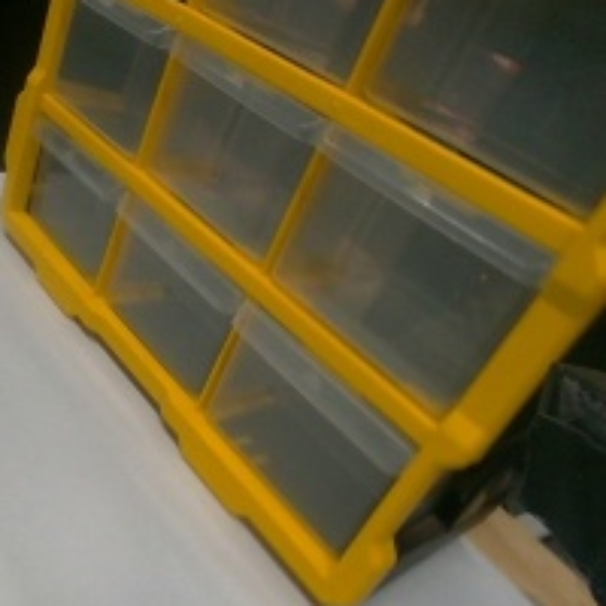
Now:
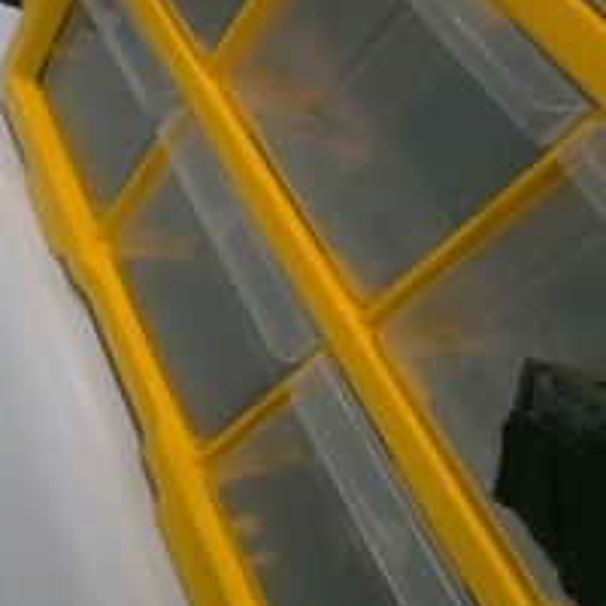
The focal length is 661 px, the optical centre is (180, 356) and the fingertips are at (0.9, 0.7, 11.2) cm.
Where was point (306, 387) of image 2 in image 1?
[245, 324]
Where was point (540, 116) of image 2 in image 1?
[304, 130]
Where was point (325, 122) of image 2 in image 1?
[224, 180]
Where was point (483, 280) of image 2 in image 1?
[325, 234]
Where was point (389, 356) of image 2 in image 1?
[284, 287]
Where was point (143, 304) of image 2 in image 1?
[137, 327]
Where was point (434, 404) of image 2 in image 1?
[320, 307]
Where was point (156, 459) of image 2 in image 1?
[171, 415]
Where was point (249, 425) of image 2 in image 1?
[222, 366]
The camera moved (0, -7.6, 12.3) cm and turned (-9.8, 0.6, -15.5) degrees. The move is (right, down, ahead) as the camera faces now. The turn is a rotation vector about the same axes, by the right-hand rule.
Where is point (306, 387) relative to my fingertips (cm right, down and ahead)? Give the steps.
In image 1: (245, 324)
Lens distortion: small
Without the rotation = (245, 324) rotated by (9.8, -0.6, 15.5) degrees = (261, 228)
Shift in y = 228 − 387 = -159 px
Pixels from centre = 228 − 356 = -128 px
Depth = (focal length × move down − pixels from centre × move ahead) / shift = (661 × (-7.6) − (-128) × 12.3) / (-159) = (-5023.6 − (-1574.4)) / (-159) = -3449.2 / (-159) = 21.7 cm
Right of the camera = (x − centre x) × depth / focal length = (306 − 180) × 21.7 / 661 = 4.1 cm
Down from the camera = (y − centre y) × depth / focal length = (387 − 356) × 21.7 / 661 = 1.0 cm
Offset = (right, down, depth) − fingertips = (4.1, 1.0, 21.7) − (0.9, 0.7, 11.2) = (3.2, 0.3, 10.5) cm
If I closed now, would that point be between the fingertips? no
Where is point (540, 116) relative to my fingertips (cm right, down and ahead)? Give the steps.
In image 1: (304, 130)
Lens distortion: small
Without the rotation = (304, 130) rotated by (9.8, -0.6, 15.5) degrees = (381, 42)
Shift in x = 381 − 540 = -159 px
Pixels from centre = 381 − 180 = 201 px
Depth = (focal length × move right − pixels from centre × move ahead) / shift = (661 × 0 − 201 × 12.3) / (-159) = (0 − 2472.3) / (-159) = -2472.3 / (-159) = 15.5 cm
Right of the camera = (x − centre x) × depth / focal length = (540 − 180) × 15.5 / 661 = 8.4 cm
Down from the camera = (y − centre y) × depth / focal length = (116 − 356) × 15.5 / 661 = -5.6 cm
Offset = (right, down, depth) − fingertips = (8.4, -5.6, 15.5) − (0.9, 0.7, 11.2) = (7.5, -6.3, 4.3) cm
If I closed now, would that point be between the fingertips? no
